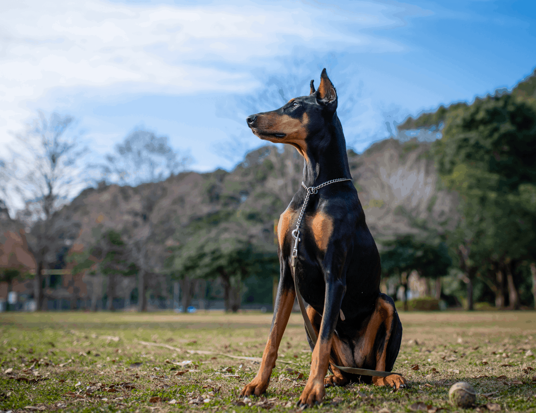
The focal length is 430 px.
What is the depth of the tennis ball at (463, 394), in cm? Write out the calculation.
Edge pixels: (448, 394), (475, 394)
Actual size: about 17.2 cm
Apparent size = 475 - 448 = 27 px
Depth = focal length * actual size / apparent size = 430 * 17.2 / 27 = 273.9 cm
